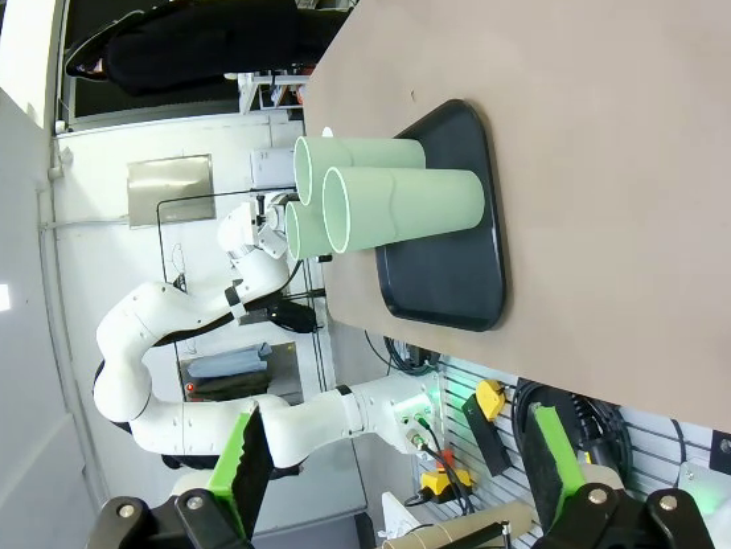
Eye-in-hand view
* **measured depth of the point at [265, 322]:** 415.4 centimetres
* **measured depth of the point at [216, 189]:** 414.3 centimetres
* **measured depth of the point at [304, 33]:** 224.2 centimetres
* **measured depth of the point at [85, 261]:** 378.2 centimetres
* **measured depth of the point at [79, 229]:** 376.3 centimetres
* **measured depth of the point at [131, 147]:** 390.8 centimetres
